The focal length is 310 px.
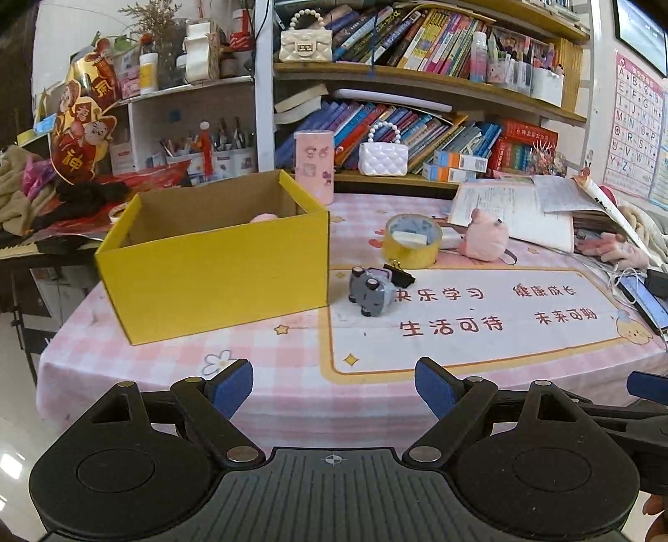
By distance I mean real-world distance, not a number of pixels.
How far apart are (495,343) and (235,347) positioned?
0.29 m

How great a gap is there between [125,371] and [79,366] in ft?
0.24

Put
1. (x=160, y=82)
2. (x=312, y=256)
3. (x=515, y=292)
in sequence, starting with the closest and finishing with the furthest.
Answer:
1. (x=312, y=256)
2. (x=515, y=292)
3. (x=160, y=82)

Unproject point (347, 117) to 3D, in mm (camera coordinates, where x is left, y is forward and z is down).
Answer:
(-31, 727, -445)

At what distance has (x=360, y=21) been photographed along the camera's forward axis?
22.13 inches

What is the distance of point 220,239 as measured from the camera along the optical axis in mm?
273

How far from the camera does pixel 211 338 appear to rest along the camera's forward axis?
314 millimetres

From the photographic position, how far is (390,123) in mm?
715

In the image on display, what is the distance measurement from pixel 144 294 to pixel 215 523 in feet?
0.95

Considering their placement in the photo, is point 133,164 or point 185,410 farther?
point 133,164

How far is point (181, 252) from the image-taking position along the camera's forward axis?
265mm

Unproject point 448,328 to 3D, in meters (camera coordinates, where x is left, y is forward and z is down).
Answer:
(-0.130, 0.340, 0.047)

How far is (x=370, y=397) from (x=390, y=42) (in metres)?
0.81

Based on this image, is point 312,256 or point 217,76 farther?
point 217,76

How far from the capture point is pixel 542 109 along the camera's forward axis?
2.115 ft

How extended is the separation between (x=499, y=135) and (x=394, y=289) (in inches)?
30.50

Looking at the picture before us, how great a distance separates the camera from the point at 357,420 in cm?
27.0

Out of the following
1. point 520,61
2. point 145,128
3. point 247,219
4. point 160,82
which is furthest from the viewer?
point 145,128

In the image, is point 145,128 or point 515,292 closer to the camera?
point 515,292

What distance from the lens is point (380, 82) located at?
672 mm

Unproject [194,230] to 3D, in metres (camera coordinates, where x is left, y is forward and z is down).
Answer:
(0.224, 0.455, -0.091)

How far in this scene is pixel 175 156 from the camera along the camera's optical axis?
814 mm

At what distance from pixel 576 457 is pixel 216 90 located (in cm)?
114.1
